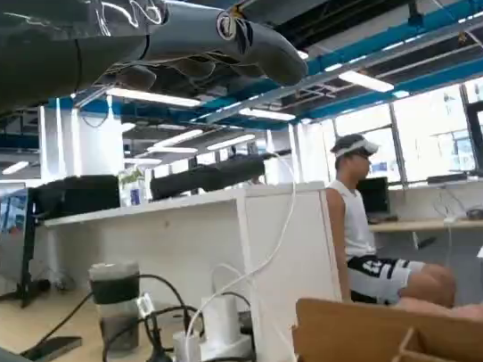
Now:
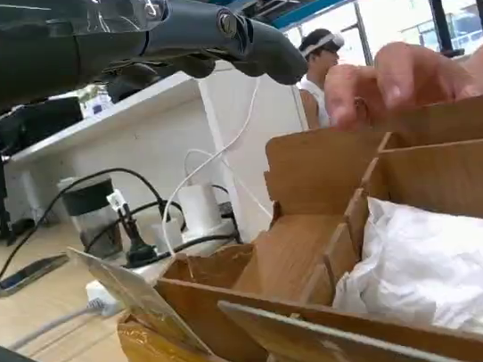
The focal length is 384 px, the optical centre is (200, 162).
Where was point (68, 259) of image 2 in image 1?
[82, 344]
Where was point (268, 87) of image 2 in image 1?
[300, 212]
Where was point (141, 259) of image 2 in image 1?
out of view
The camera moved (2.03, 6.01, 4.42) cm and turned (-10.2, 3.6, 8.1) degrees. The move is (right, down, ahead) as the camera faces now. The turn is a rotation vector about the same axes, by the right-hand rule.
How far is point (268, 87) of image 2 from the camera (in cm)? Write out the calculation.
Match in image 1: (300, 212)
Lens distortion: small
With the camera's turn undone = (300, 212) rotated by (10.2, -3.6, -8.1) degrees = (275, 131)
Shift in y = 131 - 87 = 44 px
Pixels from centre = 131 - 162 = -31 px
Depth = (focal length * move down - pixels from centre * move ahead) / shift = (384 * 6.01 - (-31) * 4.42) / 44 = (2307.84 - (-137.02)) / 44 = 2444.86 / 44 = 55.6 cm
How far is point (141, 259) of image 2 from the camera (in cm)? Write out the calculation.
Match in image 1: out of view, so can't triangulate
Depth ≈ 44.2 cm
